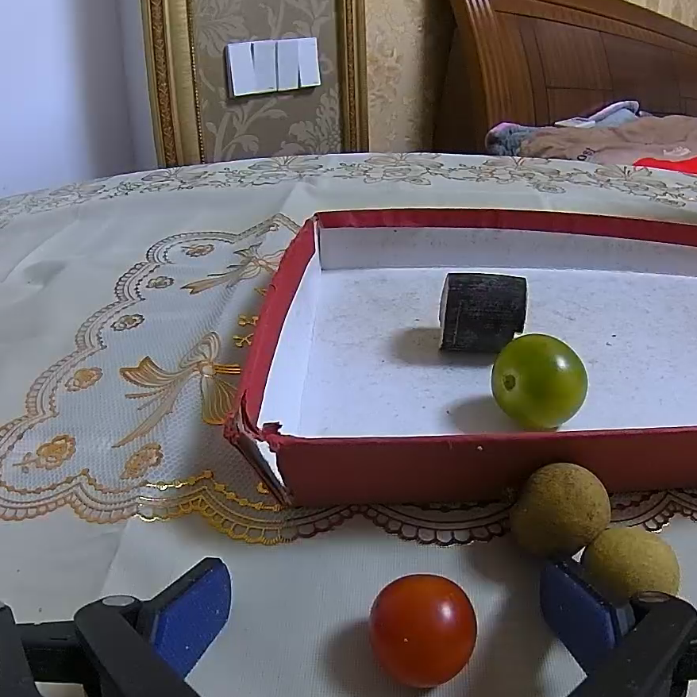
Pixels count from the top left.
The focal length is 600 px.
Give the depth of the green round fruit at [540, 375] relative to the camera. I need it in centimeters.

~19.7 cm

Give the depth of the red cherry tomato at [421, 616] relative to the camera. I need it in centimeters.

~13.1 cm

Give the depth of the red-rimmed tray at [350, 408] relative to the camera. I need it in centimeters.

~22.4 cm

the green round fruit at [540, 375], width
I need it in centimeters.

~3.4 cm

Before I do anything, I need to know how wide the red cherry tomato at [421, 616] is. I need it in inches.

~1.0 in

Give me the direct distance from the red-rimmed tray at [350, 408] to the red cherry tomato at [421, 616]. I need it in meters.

~0.108 m

